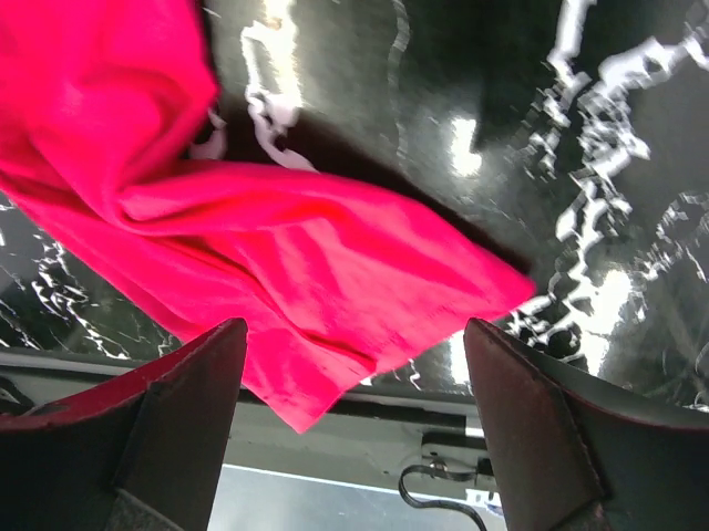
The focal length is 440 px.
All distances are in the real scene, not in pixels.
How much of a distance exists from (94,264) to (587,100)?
0.868ft

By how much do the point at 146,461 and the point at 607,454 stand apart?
79 millimetres

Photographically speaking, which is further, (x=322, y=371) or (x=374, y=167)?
(x=322, y=371)

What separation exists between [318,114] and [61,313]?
0.278 m

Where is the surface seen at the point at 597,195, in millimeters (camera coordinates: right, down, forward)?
(103, -32, 186)

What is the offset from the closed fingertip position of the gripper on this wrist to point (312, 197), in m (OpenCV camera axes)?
(-0.019, -0.052, 0.044)

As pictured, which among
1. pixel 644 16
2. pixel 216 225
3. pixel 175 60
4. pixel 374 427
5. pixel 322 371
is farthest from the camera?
pixel 374 427

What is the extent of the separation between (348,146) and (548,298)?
0.428ft

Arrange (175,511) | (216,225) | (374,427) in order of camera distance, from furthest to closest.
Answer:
(374,427)
(216,225)
(175,511)

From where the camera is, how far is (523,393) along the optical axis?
0.320 ft

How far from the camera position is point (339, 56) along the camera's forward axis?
0.559 feet

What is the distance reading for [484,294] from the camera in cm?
21.6

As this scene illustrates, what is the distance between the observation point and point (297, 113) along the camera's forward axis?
0.620ft

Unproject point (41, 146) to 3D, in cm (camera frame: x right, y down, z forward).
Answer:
(-14.4, -5.6, 19.4)

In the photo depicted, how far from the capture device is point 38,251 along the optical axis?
0.289 m

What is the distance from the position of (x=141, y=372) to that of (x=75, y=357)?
34.8cm

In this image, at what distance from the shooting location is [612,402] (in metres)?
0.077

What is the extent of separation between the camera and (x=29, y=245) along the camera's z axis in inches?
11.29

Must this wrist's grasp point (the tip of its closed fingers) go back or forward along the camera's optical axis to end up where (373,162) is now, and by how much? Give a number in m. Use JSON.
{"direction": "forward", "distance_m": 0.048}

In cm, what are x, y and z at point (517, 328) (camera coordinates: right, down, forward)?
(9.0, 3.3, 24.6)

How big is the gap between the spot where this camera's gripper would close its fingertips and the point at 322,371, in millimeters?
139

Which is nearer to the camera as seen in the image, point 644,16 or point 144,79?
point 644,16

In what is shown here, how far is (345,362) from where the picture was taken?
26.2 cm

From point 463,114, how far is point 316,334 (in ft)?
0.472

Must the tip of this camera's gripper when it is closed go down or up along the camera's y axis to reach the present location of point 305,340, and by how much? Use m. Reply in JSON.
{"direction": "down", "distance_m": 0.022}

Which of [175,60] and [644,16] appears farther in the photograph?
[175,60]

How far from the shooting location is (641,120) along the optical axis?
0.534 feet
